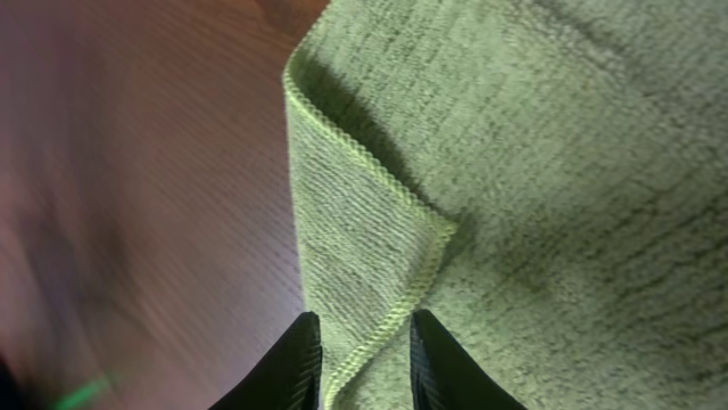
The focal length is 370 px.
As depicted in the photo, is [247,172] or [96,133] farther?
[96,133]

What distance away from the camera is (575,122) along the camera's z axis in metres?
0.097

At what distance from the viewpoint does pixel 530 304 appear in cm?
10.9

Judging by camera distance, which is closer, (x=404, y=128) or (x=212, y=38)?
(x=404, y=128)

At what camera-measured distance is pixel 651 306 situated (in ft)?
0.311

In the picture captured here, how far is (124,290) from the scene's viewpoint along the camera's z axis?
8.63 inches

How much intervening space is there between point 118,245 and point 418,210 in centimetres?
18.9

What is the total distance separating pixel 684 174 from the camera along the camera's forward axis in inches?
3.46

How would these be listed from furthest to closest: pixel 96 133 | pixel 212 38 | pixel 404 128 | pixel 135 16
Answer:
pixel 96 133
pixel 135 16
pixel 212 38
pixel 404 128

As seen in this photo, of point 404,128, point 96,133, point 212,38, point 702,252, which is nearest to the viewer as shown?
point 702,252

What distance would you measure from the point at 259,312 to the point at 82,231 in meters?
0.153

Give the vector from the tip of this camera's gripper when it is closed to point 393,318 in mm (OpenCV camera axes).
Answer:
(11, 4, 29)

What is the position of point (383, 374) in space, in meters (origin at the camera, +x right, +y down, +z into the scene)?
(0.008, 0.062, 0.134)

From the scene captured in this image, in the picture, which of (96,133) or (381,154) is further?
(96,133)

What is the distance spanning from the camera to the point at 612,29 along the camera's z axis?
3.56 inches

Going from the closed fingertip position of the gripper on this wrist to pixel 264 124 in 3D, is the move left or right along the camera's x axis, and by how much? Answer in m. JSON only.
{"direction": "left", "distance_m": 0.038}

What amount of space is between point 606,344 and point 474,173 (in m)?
0.059

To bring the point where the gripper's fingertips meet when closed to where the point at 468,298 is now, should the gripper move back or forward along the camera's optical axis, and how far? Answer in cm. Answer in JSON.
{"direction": "forward", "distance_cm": 2.3}

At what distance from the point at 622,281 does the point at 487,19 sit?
0.263 ft

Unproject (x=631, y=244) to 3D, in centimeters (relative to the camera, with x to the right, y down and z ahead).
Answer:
(7.0, 1.1, 9.5)

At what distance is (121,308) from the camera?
22.4 centimetres

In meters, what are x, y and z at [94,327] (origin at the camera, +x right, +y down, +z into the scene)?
(-0.178, 0.083, 0.245)

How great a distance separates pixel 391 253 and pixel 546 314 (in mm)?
49

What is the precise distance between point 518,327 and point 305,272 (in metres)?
0.075

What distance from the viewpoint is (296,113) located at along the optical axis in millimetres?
127

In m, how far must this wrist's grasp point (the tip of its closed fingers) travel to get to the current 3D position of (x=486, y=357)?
0.049

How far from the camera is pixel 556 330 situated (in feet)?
0.349
